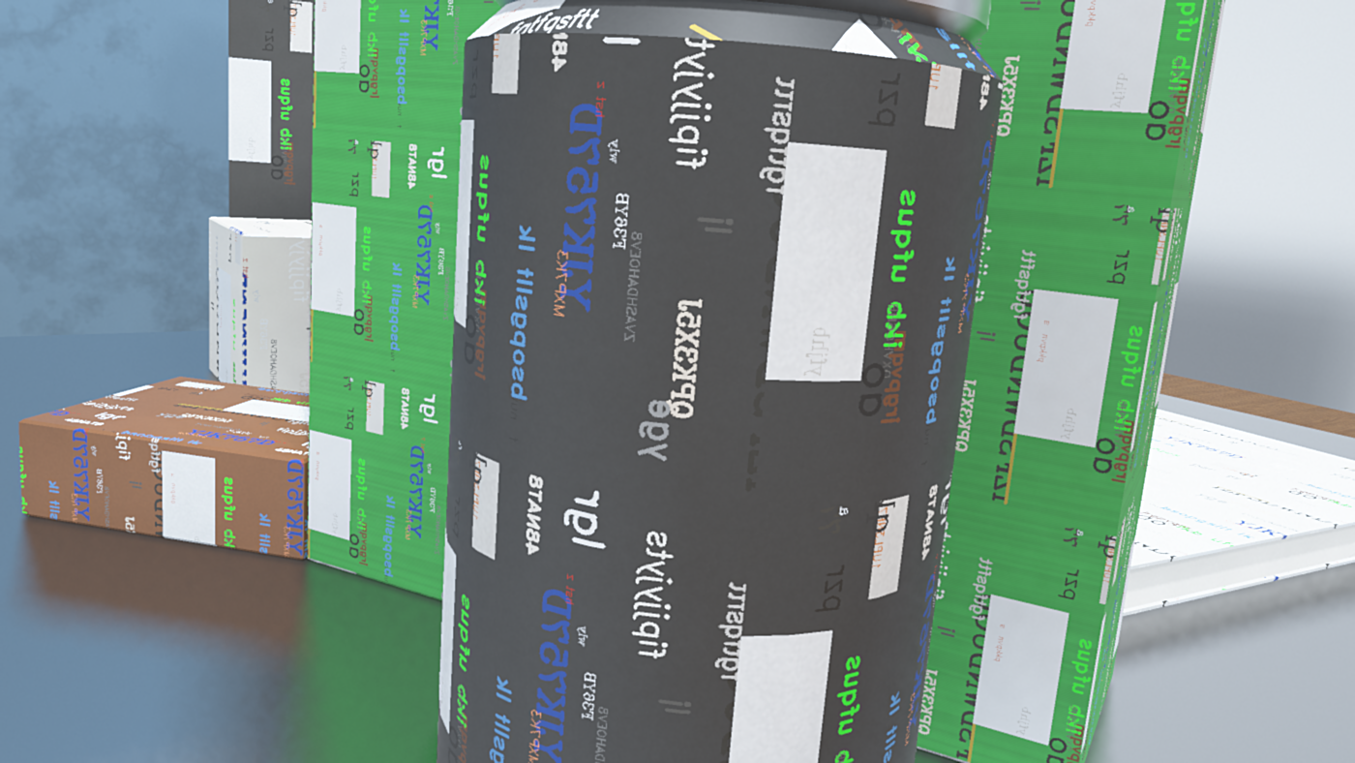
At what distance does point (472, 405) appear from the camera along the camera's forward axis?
0.492 feet

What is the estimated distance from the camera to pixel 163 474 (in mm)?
300

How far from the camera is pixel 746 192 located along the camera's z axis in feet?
0.418

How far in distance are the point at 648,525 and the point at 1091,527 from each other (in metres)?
0.103

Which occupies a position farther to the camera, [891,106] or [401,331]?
[401,331]

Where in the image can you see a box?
(176,465)

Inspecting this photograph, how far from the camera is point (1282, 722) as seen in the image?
0.813ft

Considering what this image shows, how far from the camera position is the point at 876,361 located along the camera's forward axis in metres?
0.137

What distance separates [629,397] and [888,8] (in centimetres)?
5.5

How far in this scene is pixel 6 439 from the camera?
0.381 meters

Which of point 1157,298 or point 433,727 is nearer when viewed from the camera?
point 1157,298

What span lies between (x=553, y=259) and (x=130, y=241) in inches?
27.93

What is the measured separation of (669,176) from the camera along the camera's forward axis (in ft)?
0.419

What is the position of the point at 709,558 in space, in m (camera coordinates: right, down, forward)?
(0.004, 0.022, 0.136)

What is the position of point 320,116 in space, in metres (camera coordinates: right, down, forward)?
(-0.087, -0.064, 0.272)

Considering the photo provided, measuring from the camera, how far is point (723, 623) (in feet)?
0.453

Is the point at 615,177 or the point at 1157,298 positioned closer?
the point at 615,177

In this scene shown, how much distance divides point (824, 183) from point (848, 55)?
14mm
